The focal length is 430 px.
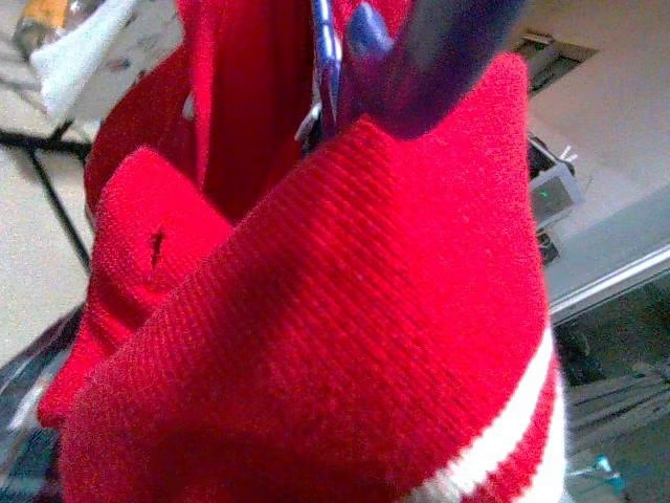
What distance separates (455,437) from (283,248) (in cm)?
3.4

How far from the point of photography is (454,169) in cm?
5.8

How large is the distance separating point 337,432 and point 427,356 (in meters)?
0.015

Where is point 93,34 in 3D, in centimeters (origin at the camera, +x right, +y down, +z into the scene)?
(-48.1, -41.9, 83.7)

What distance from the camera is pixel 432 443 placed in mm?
54

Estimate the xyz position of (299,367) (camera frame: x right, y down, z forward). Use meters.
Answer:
(-0.005, 0.016, 0.055)

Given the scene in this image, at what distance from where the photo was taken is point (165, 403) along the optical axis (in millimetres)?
58

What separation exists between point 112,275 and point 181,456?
38mm

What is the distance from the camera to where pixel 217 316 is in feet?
0.197

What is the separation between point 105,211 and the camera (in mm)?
80

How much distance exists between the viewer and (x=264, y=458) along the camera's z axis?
0.057 meters

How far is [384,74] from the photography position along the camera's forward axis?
2.34 inches

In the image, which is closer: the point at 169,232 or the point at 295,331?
the point at 295,331

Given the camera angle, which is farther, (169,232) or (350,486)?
(169,232)

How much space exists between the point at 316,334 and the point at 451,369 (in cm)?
1.8

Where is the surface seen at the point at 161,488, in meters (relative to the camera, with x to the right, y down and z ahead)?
(-0.024, 0.035, 0.059)

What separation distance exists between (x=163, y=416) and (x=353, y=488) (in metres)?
0.028

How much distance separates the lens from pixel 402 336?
5.4cm

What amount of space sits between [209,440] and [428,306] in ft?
0.114

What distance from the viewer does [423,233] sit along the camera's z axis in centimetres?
5.5
